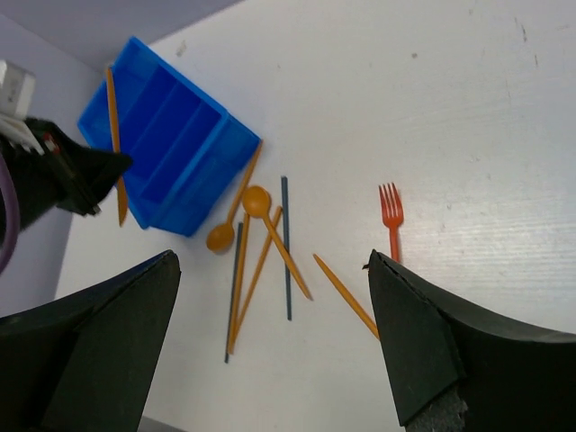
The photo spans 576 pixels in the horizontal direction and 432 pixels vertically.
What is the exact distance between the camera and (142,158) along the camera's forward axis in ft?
1.962

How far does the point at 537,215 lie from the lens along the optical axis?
320 millimetres

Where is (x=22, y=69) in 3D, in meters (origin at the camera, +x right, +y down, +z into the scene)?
(-0.220, -0.125, 0.288)

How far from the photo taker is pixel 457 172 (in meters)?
0.367

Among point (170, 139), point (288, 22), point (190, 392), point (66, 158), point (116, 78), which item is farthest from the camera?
point (116, 78)

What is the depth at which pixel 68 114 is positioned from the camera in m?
0.795

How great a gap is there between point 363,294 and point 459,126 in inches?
8.26

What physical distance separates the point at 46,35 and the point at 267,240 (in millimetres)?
712

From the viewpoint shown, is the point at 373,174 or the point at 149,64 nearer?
the point at 373,174

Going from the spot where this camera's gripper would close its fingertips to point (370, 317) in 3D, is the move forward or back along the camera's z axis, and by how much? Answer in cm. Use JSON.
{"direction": "forward", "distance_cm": 22.7}

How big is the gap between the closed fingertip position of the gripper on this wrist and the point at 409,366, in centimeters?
6.8

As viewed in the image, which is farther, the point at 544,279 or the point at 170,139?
the point at 170,139

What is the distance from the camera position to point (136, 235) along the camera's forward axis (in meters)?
0.622

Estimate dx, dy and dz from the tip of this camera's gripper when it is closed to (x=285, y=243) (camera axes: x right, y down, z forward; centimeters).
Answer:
(0.3, 1.2, 30.3)

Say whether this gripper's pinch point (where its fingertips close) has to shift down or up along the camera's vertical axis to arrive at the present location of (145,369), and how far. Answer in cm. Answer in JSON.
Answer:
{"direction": "down", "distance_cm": 3.2}

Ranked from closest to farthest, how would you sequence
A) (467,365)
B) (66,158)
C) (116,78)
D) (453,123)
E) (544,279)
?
(467,365), (544,279), (66,158), (453,123), (116,78)

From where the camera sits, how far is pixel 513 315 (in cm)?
31.2

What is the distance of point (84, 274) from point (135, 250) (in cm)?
15.4

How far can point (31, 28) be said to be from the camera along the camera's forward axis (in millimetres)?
734

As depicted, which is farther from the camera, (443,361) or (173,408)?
(173,408)

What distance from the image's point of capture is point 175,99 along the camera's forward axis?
571mm

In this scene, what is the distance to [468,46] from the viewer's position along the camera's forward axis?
1.291ft

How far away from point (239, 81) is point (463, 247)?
0.428 meters

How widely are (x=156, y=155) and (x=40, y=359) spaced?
59.1 cm

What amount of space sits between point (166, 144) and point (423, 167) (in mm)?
430

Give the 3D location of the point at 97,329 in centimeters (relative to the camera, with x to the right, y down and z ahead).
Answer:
(-4.7, 2.7, 8.6)

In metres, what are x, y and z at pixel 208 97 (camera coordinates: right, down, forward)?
(-0.108, -0.167, 0.474)
